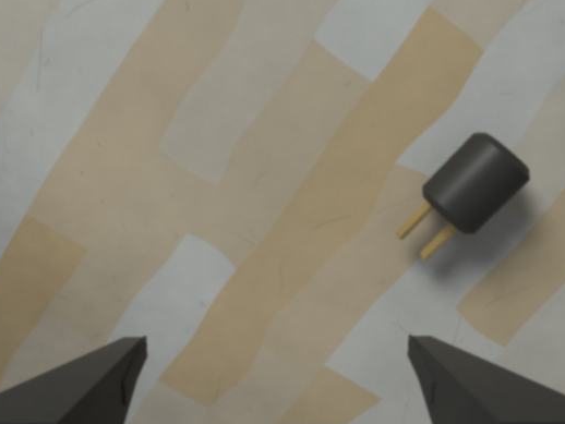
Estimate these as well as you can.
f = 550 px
**Question:** Compute the depth of the charger near (x=469, y=189) in camera coordinates.
**Answer:** 191 mm

**Question:** How far is point (x=131, y=310) from me, looking through this camera?
**Answer:** 235 mm

**Question:** How far into the scene is point (x=244, y=415), counting from the camera?
**Answer:** 249 mm

